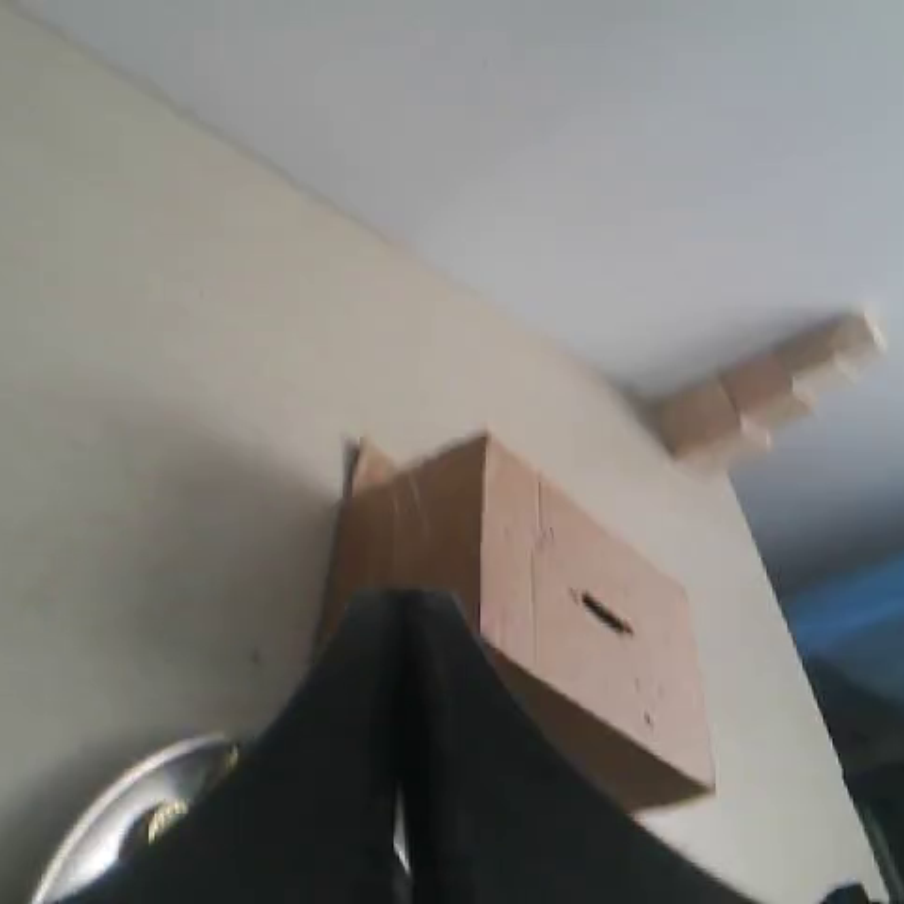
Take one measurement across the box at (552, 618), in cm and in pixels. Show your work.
Real size ≈ 22.4 cm
Edge pixels: (345, 504), (701, 700)
Size in the image = √((701 - 345)² + (700 - 504)²) = 406 px
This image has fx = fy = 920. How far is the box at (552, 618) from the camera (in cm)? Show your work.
Distance = focal length × real size / size in the image = 920 × 22.4 / 406 = 50.8 cm
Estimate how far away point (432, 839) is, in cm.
7.0
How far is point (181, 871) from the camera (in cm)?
6.0
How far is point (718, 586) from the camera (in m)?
0.89
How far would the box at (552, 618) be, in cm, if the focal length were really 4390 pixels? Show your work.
Distance = focal length × real size / size in the image = 4390 × 22.4 / 406 = 242.2 cm
